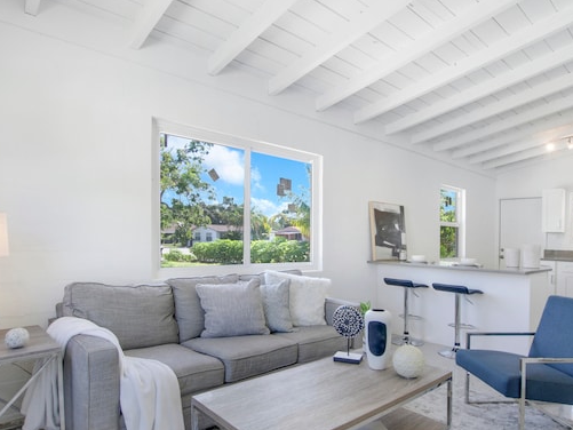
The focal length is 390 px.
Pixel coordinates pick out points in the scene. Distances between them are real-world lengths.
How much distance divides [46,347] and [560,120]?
6.20 metres

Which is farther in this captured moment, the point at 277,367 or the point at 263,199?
the point at 263,199

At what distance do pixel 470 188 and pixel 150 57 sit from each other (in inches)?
223

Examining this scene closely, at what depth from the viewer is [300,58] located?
3.50 meters

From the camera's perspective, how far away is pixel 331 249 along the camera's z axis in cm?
451

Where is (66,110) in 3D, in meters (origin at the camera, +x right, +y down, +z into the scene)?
(-1.51, -0.72, 2.82)

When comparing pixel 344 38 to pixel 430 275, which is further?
pixel 430 275

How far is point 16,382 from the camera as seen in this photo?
2582 mm

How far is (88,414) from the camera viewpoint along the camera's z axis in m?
1.97

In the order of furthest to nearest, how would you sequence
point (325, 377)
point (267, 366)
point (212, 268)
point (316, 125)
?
point (316, 125) → point (212, 268) → point (267, 366) → point (325, 377)

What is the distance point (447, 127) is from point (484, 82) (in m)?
1.15

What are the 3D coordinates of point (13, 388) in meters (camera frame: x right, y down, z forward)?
(-1.73, 1.10, 2.57)

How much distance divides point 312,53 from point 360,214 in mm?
2162

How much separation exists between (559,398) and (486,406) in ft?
2.17

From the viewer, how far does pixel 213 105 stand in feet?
11.7

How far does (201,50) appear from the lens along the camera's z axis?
342 centimetres

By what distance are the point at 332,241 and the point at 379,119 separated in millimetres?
1750

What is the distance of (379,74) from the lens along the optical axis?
3.59 meters

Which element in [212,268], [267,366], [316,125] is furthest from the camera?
[316,125]

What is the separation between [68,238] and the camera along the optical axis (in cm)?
280

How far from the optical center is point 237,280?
3379mm

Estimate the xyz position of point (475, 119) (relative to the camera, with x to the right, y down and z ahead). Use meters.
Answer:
(2.33, -1.18, 4.78)

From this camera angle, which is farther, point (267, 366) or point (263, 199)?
point (263, 199)
